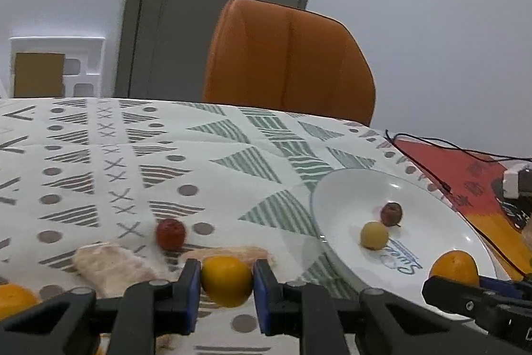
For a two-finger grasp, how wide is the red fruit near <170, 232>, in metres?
Around 0.022 metres across.
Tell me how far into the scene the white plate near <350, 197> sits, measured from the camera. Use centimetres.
The depth is 34.8 centimetres.
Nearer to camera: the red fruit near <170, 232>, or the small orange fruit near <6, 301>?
The small orange fruit is the nearer one.
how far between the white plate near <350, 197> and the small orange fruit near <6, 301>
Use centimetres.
Looks like 31.4 centimetres.
